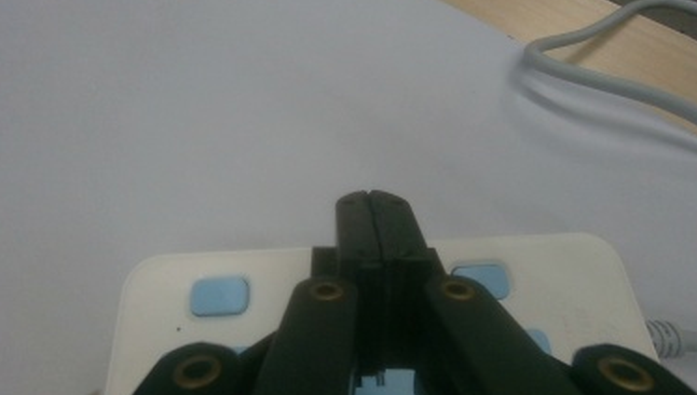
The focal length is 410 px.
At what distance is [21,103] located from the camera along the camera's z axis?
0.193 meters

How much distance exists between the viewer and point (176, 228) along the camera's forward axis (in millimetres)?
169

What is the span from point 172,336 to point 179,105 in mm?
120

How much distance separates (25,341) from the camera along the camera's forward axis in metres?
0.146

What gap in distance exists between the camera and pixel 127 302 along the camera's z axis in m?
0.127

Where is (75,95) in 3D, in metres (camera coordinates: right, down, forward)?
(-0.137, -0.051, 0.197)

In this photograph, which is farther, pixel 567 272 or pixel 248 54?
pixel 248 54

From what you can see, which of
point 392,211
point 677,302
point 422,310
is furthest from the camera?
point 677,302

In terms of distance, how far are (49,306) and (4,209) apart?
0.052 meters

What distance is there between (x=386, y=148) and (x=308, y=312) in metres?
0.135

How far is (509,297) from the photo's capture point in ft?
0.435

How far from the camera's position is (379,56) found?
21.7 centimetres

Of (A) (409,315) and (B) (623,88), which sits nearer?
(A) (409,315)

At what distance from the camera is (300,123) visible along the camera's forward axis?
19.6 centimetres

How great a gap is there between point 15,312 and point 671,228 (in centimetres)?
27.2

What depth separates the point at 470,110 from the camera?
0.204 metres

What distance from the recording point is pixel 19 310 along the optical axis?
15.1cm

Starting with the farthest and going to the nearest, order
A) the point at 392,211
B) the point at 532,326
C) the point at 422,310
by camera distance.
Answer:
the point at 532,326 > the point at 392,211 > the point at 422,310

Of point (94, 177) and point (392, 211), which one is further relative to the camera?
point (94, 177)

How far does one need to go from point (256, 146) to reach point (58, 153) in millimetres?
92

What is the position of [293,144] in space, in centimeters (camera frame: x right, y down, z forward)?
(-2.6, -2.5, 19.1)

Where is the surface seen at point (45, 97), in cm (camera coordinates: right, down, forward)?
(-15.2, -5.0, 19.6)

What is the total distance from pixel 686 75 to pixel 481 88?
142 mm
